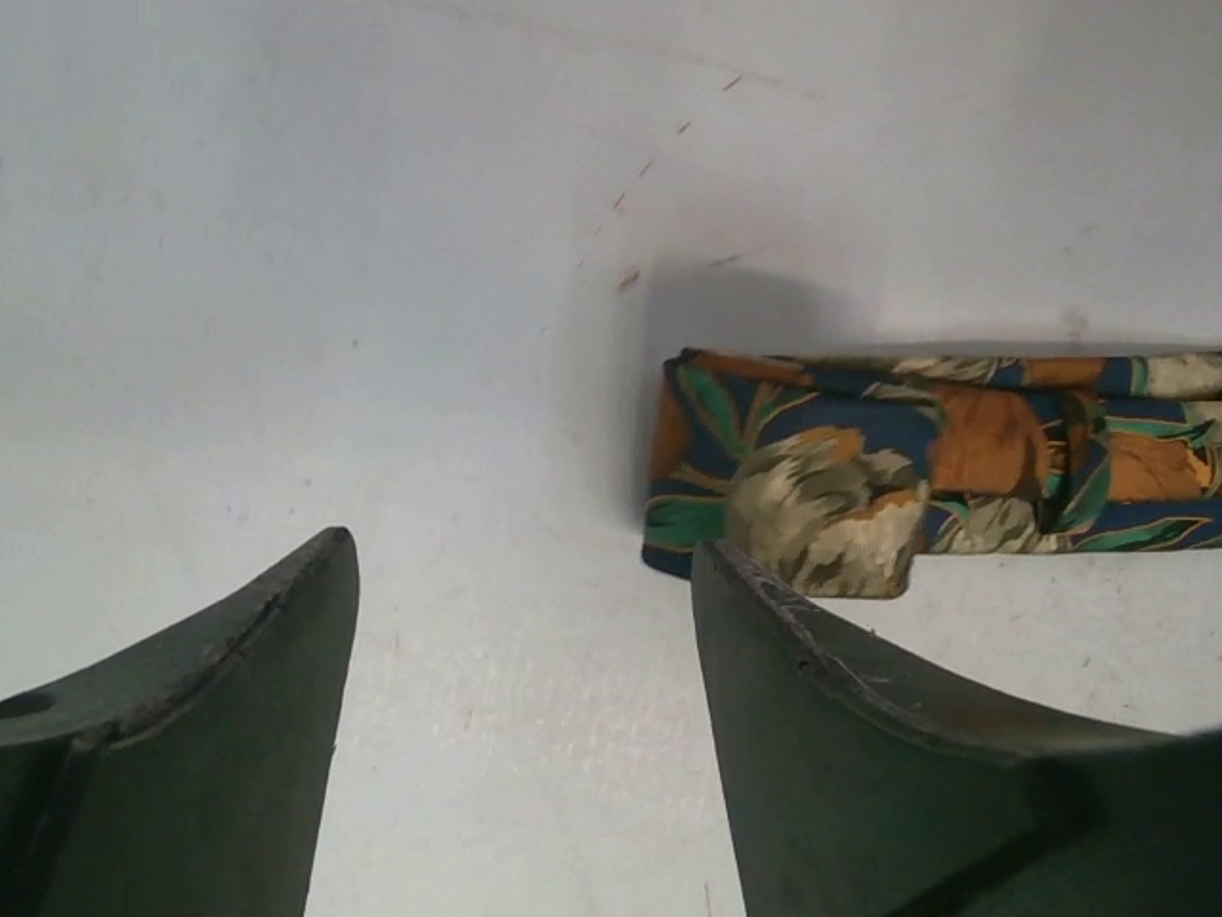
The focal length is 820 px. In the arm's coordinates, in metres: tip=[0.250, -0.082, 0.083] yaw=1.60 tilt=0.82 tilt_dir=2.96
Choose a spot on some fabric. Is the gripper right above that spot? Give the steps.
Fabric: pixel (848, 463)
Going straight down, the gripper lands at: (460, 502)
Offset right in the picture ≈ 0.086 m
Offset up in the picture ≈ 0.012 m
Picture right, in the arm's axes = (cos(yaw), sin(yaw)) = (cos(1.60), sin(1.60)) = (-0.029, 1.000)
Picture up, in the arm's axes = (-sin(yaw), cos(yaw)) = (-1.000, -0.029)
Move = offset right · picture right + offset up · picture up = 0.086 · (-0.029, 1.000) + 0.012 · (-1.000, -0.029) = (-0.014, 0.086) m
Target = tip + move = (0.250, -0.082) + (-0.014, 0.086) = (0.236, 0.004) m
Length of the move = √((-0.014)² + 0.086²) = 0.087 m
Lined up (within 0.02 m)? 0.087 ≥ 0.02, so no
